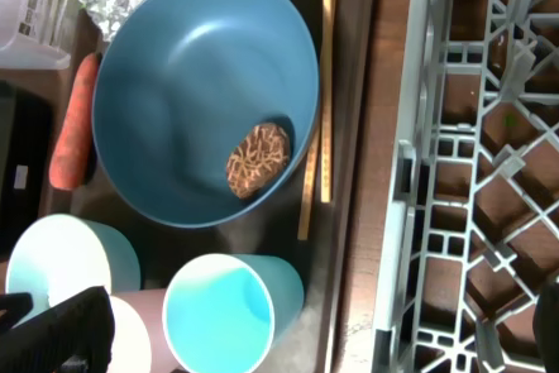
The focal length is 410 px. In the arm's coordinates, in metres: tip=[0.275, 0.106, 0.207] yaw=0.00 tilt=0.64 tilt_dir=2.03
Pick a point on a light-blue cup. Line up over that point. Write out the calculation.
Light-blue cup: pixel (235, 293)
Where the gripper would land: (400, 269)
Offset right in the image ≈ -0.139 m
Offset up in the image ≈ -0.032 m
Image right, in the arm's axes = (cos(yaw), sin(yaw)) = (cos(0.00), sin(0.00)) = (1.000, 0.000)
Image up, in the arm's axes = (-sin(yaw), cos(yaw)) = (0.000, 1.000)
Move = offset right · image right + offset up · image up = -0.139 · (1.000, 0.000) + (-0.032) · (0.000, 1.000) = (-0.139, -0.032) m
Target = tip + move = (0.275, 0.106) + (-0.139, -0.032) = (0.136, 0.074) m
Length of the move = √((-0.139)² + (-0.032)²) = 0.143 m
Already lined up (within 0.02 m)? 0.143 ≥ 0.02, so no
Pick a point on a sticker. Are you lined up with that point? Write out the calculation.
Sticker: pixel (22, 170)
Where the gripper would land: (400, 269)
Offset right in the image ≈ -0.377 m
Offset up in the image ≈ 0.072 m
Image right, in the arm's axes = (cos(yaw), sin(yaw)) = (cos(0.00), sin(0.00)) = (1.000, 0.000)
Image up, in the arm's axes = (-sin(yaw), cos(yaw)) = (0.000, 1.000)
Move = offset right · image right + offset up · image up = -0.377 · (1.000, 0.000) + 0.072 · (0.000, 1.000) = (-0.377, 0.072) m
Target = tip + move = (0.275, 0.106) + (-0.377, 0.072) = (-0.102, 0.178) m
Length of the move = √((-0.377)² + 0.072²) = 0.384 m
Lined up (within 0.02 m)? 0.384 ≥ 0.02, so no
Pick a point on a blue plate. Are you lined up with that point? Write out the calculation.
Blue plate: pixel (210, 70)
Where the gripper would land: (400, 269)
Offset right in the image ≈ -0.177 m
Offset up in the image ≈ 0.157 m
Image right, in the arm's axes = (cos(yaw), sin(yaw)) = (cos(0.00), sin(0.00)) = (1.000, 0.000)
Image up, in the arm's axes = (-sin(yaw), cos(yaw)) = (0.000, 1.000)
Move = offset right · image right + offset up · image up = -0.177 · (1.000, 0.000) + 0.157 · (0.000, 1.000) = (-0.177, 0.157) m
Target = tip + move = (0.275, 0.106) + (-0.177, 0.157) = (0.098, 0.263) m
Length of the move = √((-0.177)² + 0.157²) = 0.237 m
Lined up (within 0.02 m)? 0.237 ≥ 0.02, so no
